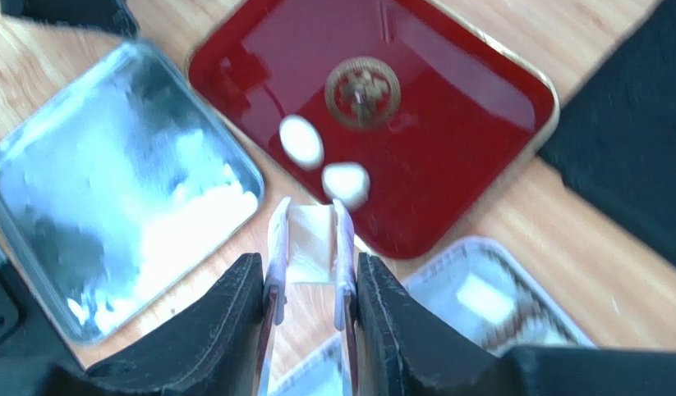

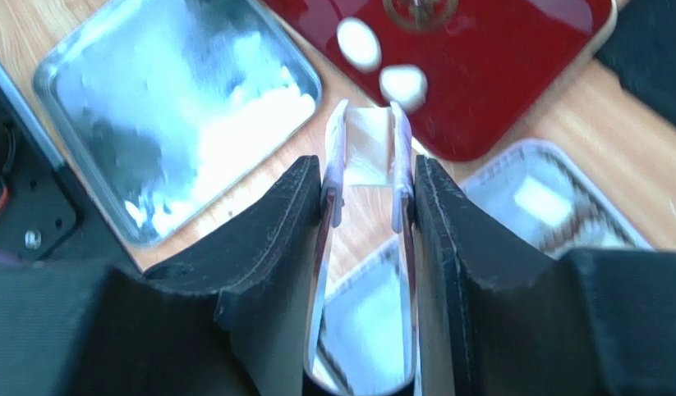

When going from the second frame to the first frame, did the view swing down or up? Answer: up
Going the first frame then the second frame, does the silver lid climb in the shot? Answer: yes
